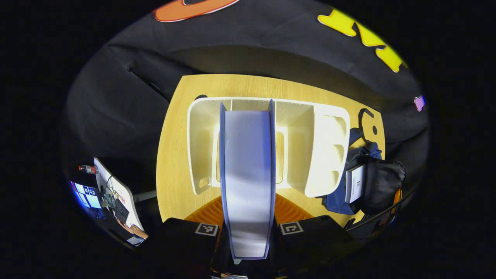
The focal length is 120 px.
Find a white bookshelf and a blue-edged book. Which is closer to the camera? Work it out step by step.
White bookshelf: at (329, 155), depth ≈ 22.3 cm
Blue-edged book: at (248, 174), depth ≈ 9.6 cm
Comparison: 9.6 < 22.3
Closer to the camera: blue-edged book
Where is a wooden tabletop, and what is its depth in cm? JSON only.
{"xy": [170, 162], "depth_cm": 36.2}
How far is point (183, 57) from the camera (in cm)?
29.3
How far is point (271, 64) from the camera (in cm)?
32.4
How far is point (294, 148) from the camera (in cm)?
33.1
